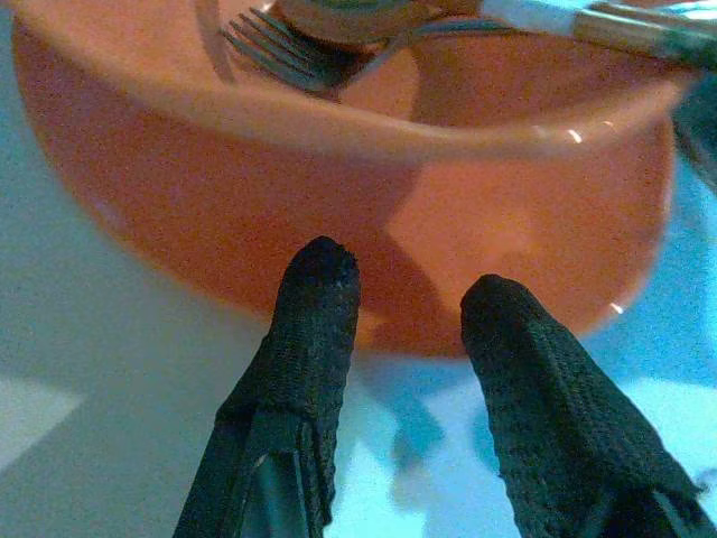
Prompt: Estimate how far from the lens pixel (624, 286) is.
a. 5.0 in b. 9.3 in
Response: a

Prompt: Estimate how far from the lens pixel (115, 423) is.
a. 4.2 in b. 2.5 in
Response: a

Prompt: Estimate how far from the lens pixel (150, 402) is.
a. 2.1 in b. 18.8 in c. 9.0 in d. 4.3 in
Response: d

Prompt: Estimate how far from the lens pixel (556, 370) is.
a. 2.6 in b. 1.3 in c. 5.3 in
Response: a

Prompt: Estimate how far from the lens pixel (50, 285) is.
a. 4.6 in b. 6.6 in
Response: a

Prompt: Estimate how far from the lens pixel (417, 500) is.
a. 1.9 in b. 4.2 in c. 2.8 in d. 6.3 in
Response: b

